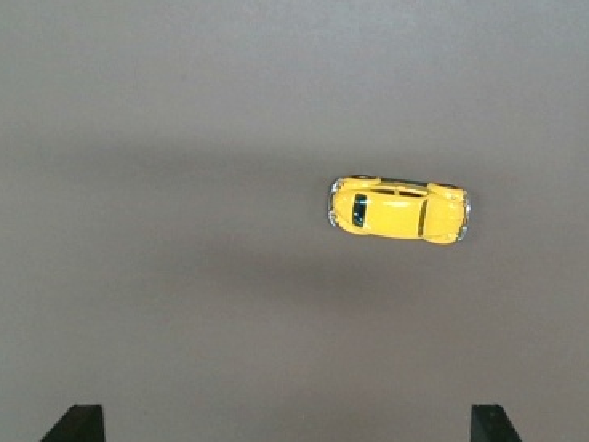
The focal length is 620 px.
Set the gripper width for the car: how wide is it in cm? 4.4
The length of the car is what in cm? 11.3
